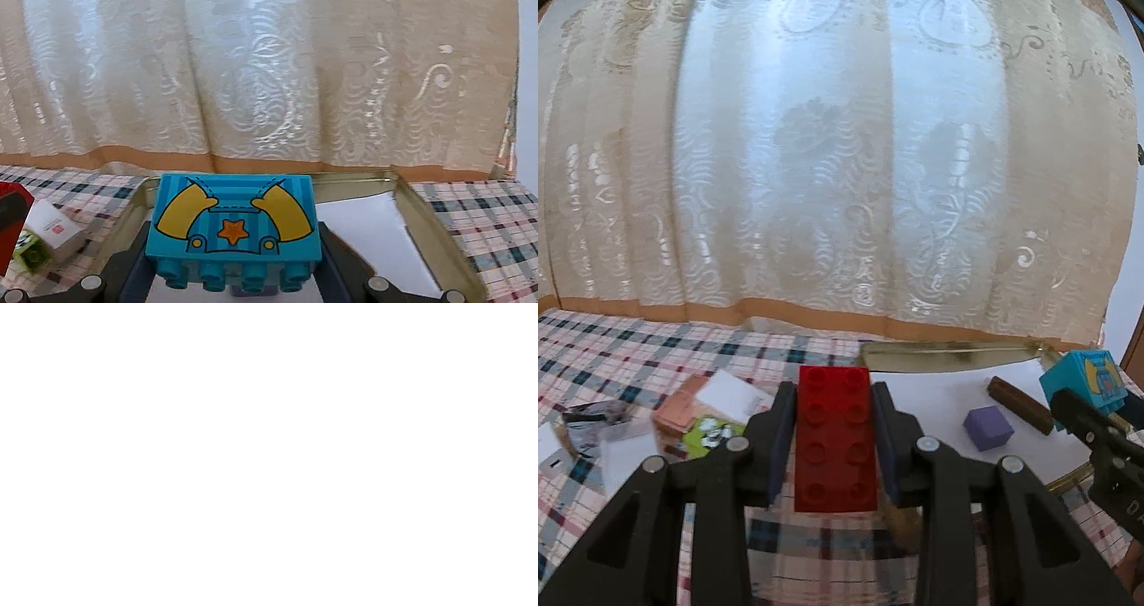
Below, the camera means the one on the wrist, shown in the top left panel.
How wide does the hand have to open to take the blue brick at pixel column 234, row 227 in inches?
Around 1.7 in.
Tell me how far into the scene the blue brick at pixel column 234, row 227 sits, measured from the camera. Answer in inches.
Around 3.7 in.
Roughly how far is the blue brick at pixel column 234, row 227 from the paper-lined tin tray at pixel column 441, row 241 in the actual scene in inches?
Around 8.2 in.
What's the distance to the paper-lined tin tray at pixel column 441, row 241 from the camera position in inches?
Around 7.4 in.
